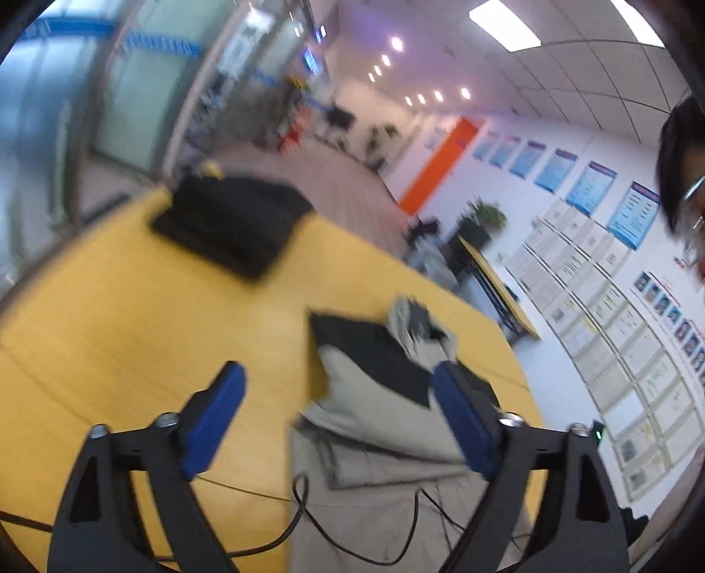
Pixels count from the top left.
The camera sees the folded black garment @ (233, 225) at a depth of 46.5 cm.
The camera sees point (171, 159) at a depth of 159.9 cm.
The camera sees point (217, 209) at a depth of 45.7 cm.
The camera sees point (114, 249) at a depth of 33.9 cm.
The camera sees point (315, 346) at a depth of 44.9 cm.
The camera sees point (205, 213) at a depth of 43.6 cm.
